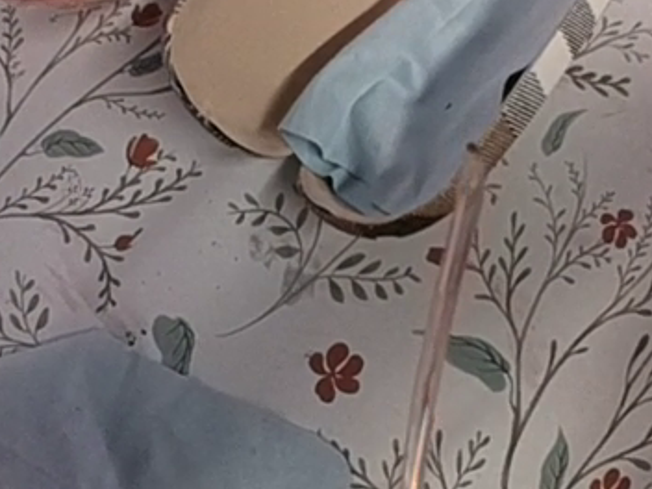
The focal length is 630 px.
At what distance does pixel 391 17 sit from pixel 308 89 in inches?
1.48

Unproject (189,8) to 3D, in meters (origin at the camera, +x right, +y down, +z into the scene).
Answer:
(-0.038, -0.063, 0.161)

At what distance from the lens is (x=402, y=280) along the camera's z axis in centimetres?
19.2

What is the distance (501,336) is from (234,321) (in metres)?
0.081

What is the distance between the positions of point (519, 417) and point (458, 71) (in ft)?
0.359

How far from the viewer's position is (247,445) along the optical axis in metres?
0.180

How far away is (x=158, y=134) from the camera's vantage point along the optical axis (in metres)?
0.202

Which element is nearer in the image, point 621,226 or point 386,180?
point 386,180

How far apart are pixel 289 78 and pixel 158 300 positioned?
7.9 centimetres

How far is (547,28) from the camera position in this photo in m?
0.162

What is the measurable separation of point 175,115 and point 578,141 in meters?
0.137

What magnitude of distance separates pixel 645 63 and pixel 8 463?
0.263 m

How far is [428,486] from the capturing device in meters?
0.178

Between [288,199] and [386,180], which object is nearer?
[386,180]

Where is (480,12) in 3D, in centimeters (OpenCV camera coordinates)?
(5.1, -7.8, 19.8)

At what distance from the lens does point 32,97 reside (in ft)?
0.672

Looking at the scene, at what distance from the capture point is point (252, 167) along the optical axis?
0.200 meters

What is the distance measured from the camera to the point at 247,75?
18.0 centimetres

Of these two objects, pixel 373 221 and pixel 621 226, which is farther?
pixel 621 226

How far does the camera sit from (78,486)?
17.6 centimetres

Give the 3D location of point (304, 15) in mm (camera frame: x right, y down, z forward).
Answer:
(-8, -71, 189)
